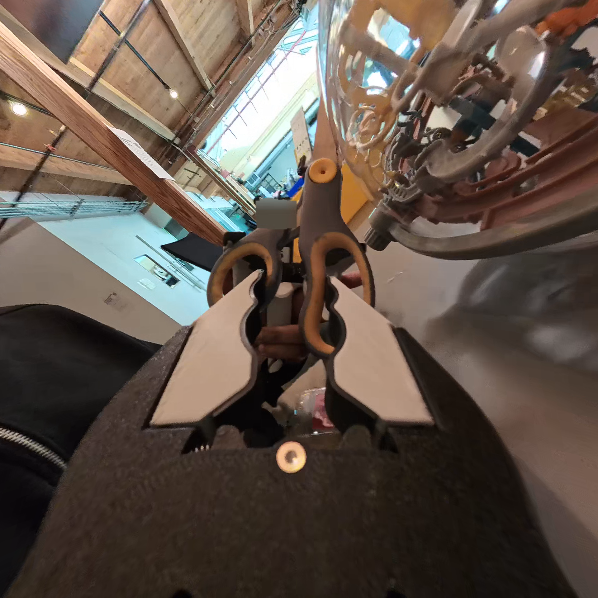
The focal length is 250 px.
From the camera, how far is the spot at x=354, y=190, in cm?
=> Approximately 49.7 cm.
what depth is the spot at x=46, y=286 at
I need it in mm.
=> Approximately 3531 mm.
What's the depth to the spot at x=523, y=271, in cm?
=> Approximately 15.3 cm.
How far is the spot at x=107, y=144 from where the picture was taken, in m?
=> Approximately 1.622 m.
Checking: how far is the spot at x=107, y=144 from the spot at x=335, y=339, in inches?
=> Approximately 87.1 in.
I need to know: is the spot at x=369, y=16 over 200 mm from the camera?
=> No.
